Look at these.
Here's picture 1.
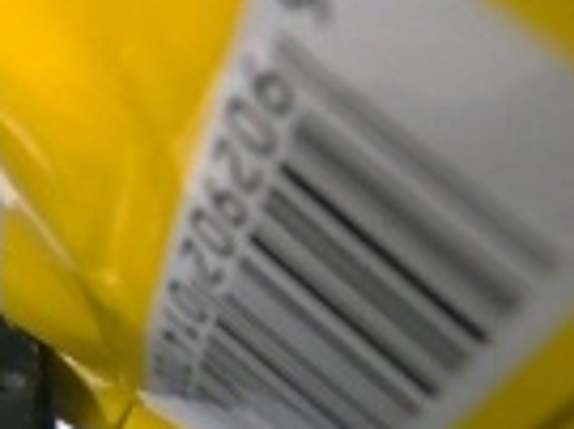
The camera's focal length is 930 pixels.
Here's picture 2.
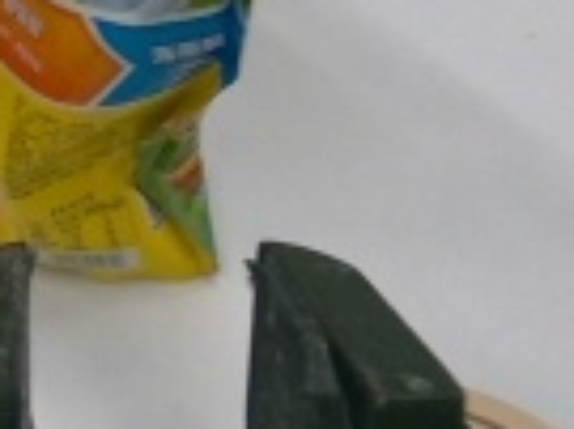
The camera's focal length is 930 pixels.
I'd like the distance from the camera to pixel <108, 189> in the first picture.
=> Depth: 8.2 cm.
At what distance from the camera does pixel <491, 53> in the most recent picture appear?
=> Somewhere near 39.7 cm.
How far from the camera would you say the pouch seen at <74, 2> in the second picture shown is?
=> Its depth is about 22.0 cm.
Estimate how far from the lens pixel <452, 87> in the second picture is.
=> That's 38.3 cm.
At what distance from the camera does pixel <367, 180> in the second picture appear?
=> 35.0 cm or so.
